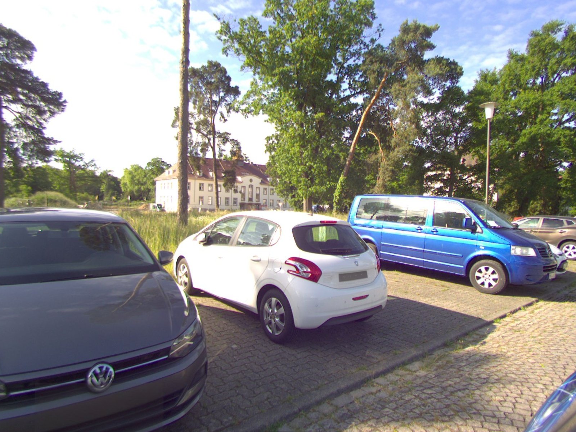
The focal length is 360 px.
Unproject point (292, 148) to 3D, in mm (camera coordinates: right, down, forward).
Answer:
(555, -7221, 39912)

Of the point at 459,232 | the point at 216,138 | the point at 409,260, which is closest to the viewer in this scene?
the point at 459,232

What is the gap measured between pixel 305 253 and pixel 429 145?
151 feet

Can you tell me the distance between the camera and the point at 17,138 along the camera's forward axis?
38339mm

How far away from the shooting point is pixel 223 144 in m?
52.4

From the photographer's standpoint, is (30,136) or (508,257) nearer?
(508,257)

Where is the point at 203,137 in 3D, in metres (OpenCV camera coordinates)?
(-12.27, -10.95, 51.38)

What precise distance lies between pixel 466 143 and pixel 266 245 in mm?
50968

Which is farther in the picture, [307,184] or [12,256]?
[307,184]

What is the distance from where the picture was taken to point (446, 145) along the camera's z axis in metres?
41.7

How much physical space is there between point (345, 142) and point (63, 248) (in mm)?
37358

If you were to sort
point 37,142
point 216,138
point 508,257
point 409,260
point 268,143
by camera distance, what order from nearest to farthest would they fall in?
point 508,257
point 409,260
point 37,142
point 216,138
point 268,143

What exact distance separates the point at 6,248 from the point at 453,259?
25.5 ft

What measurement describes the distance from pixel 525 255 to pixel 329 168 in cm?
3492

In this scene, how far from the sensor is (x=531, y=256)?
6.92 metres

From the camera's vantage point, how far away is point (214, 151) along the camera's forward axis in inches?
1967

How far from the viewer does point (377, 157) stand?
37053mm

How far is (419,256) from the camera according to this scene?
8.47 metres

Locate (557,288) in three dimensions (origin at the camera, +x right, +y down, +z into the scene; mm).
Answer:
(5897, 1518, 7958)

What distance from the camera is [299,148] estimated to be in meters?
39.8

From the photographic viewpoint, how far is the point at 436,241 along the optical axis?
815 centimetres

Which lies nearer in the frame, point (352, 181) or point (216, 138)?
point (352, 181)

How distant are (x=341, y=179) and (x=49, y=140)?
107 feet
